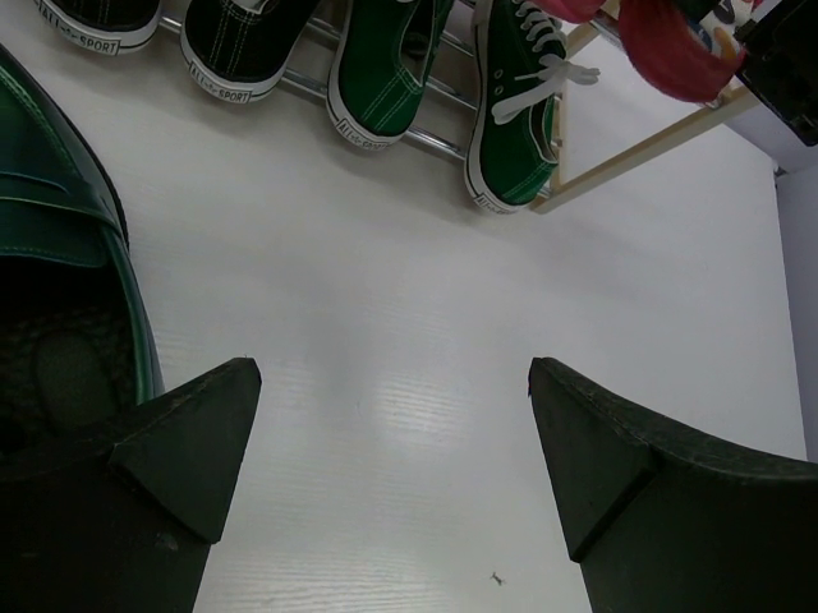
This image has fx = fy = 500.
### If this image were mirrored top-to-bottom, would the black sneaker at x=106, y=26 then be to the left or right of the green sneaker at x=378, y=73?
left

### Suppose the green sneaker at x=378, y=73 was accidentally set down in the black sneaker at x=106, y=26's spot. To return it, should it go right or left in this view?
right

